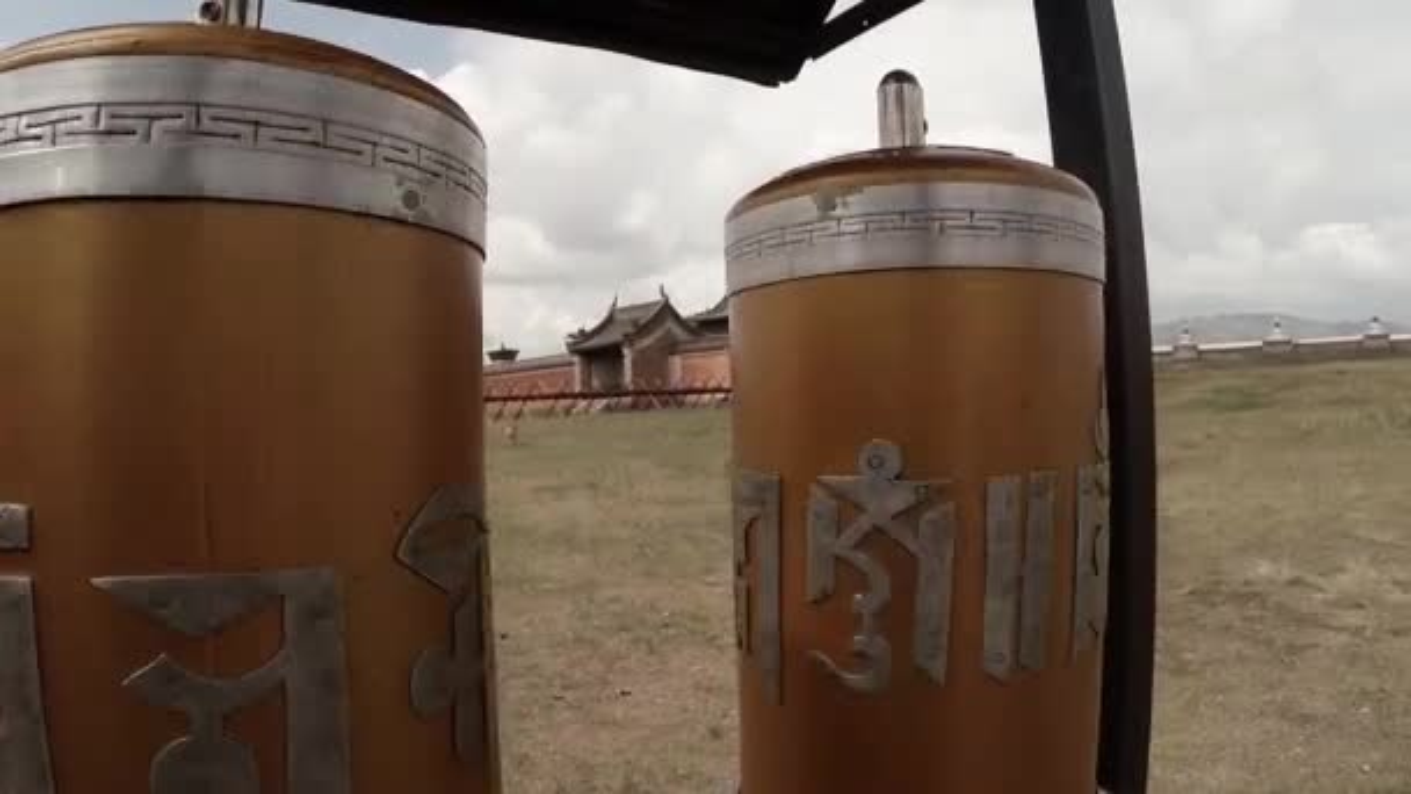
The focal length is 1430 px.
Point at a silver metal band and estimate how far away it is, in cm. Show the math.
Location: (917, 231)
Endpoints: (727, 240), (1098, 226)
Size in the image = √((1098 - 727)² + (240 - 226)²) = 371 px
Physical size ≈ 42.9 cm
Distance = focal length · physical size / size in the image = 1430 · 42.9 / 371 = 165.4 cm
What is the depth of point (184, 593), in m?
1.459
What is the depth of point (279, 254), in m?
1.470
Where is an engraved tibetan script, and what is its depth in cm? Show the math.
Location: (462, 581)
Endpoints: (444, 486), (462, 760)
Size in the image = √((462 - 444)² + (760 - 486)²) = 275 px
Physical size ≈ 29.0 cm
Distance = focal length · physical size / size in the image = 1430 · 29.0 / 275 = 150.8 cm
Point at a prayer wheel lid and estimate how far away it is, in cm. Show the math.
Location: (908, 159)
Endpoints: (732, 210), (1075, 177)
Size in the image = √((1075 - 732)² + (210 - 177)²) = 345 px
Physical size ≈ 40.1 cm
Distance = focal length · physical size / size in the image = 1430 · 40.1 / 345 = 166.2 cm
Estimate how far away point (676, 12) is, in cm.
185.9
